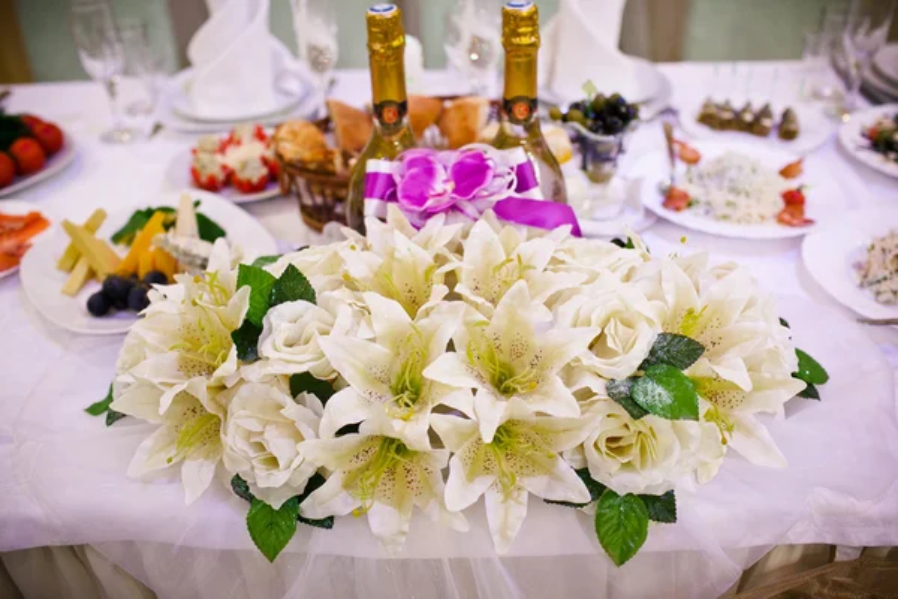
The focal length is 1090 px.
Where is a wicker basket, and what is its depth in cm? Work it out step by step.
Position in the image: (316, 187)
Endpoints: (316, 122), (330, 220)
Size in the image = √((330 − 316)² + (220 − 122)²) = 99 px
Actual size ≈ 12.6 cm
Depth = focal length × actual size ÷ size in the image = 1090 × 12.6 ÷ 99 = 138.7 cm
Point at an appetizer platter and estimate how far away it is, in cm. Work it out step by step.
Position in the image: (132, 258)
Endpoints: (27, 294), (249, 216)
Size in the image = √((249 − 27)² + (294 − 216)²) = 235 px
Actual size ≈ 29.7 cm
Depth = focal length × actual size ÷ size in the image = 1090 × 29.7 ÷ 235 = 137.8 cm
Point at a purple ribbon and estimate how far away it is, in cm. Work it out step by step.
Position in the image: (502, 205)
Endpoints: (365, 183), (572, 210)
Size in the image = √((572 − 365)² + (210 − 183)²) = 209 px
Actual size ≈ 22.3 cm
Depth = focal length × actual size ÷ size in the image = 1090 × 22.3 ÷ 209 = 116.3 cm
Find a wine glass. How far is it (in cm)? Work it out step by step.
Position in the image: (141, 63)
Endpoints: (132, 18), (150, 114)
Size in the image = √((150 − 132)² + (114 − 18)²) = 98 px
Actual size ≈ 15.9 cm
Depth = focal length × actual size ÷ size in the image = 1090 × 15.9 ÷ 98 = 176.8 cm
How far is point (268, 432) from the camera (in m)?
0.996
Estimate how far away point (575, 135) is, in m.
1.416
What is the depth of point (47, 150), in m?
1.668
